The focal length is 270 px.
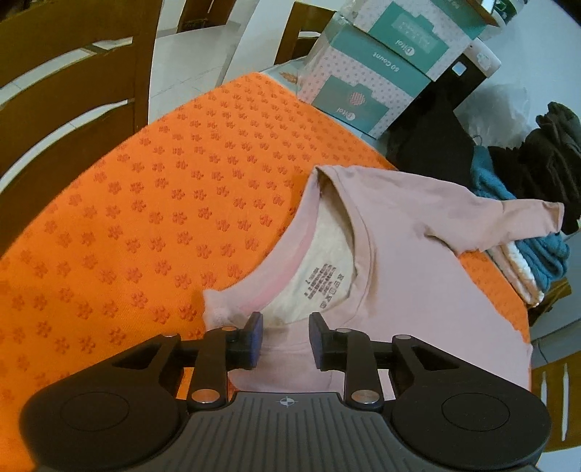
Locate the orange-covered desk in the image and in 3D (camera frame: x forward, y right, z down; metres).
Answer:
(145, 203), at (0.186, -0.108, -0.039)

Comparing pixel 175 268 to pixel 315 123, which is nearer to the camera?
pixel 175 268

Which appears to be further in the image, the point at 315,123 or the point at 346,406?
the point at 315,123

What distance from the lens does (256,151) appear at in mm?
267

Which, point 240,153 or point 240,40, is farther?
point 240,40

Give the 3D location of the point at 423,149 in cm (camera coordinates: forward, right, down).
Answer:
(35.3, 20.5, -15.8)

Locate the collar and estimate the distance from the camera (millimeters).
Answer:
(290, 250), 221 millimeters

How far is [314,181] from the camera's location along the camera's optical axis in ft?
0.835

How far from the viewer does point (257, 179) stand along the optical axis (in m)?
0.249

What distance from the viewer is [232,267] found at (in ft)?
0.649

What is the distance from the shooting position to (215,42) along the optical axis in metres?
1.985

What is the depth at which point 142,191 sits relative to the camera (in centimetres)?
18.9

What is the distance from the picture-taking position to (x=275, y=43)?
3.002 ft

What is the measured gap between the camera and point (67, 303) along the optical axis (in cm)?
12.9

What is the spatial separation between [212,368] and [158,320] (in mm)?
102

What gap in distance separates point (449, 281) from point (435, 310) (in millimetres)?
67

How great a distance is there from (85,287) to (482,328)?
0.454 m

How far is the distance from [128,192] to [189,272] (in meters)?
0.082

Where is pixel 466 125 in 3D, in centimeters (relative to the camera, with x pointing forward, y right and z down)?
(68.6, 59.4, -42.7)
